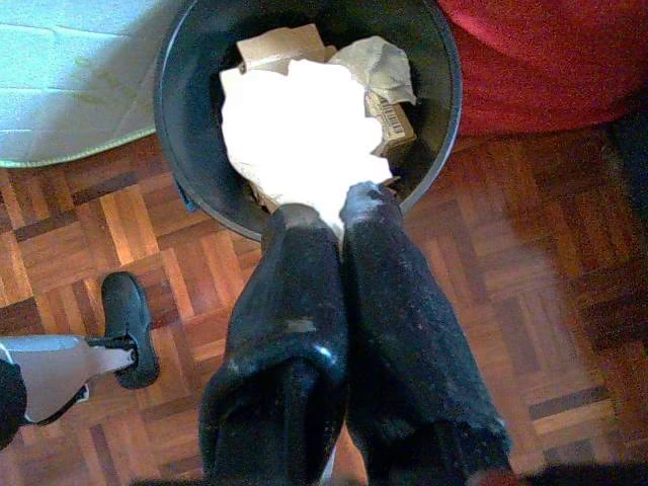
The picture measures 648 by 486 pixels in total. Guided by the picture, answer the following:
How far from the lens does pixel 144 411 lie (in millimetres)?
672

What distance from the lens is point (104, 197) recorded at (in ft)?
2.244

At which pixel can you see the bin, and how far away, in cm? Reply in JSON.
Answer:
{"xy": [192, 62], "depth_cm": 42.6}

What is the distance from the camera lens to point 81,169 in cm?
68.5

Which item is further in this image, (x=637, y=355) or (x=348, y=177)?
(x=637, y=355)

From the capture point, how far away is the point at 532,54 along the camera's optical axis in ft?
1.287

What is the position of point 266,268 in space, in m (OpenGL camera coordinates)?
(-0.008, -0.005, -0.060)

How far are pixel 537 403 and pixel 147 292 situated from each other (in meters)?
0.657

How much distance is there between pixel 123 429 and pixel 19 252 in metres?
0.349

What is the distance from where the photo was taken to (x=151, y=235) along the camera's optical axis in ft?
2.224

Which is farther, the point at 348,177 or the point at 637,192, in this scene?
the point at 637,192

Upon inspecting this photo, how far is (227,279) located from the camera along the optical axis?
66.8cm

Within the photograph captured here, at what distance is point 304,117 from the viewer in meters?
0.099

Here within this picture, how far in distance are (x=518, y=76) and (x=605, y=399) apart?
53.0 cm

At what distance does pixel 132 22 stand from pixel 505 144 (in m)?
0.543

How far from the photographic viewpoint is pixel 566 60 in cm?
40.6

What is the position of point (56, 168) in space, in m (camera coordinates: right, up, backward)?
(-0.448, 0.114, -0.687)

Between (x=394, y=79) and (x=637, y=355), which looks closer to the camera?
(x=394, y=79)
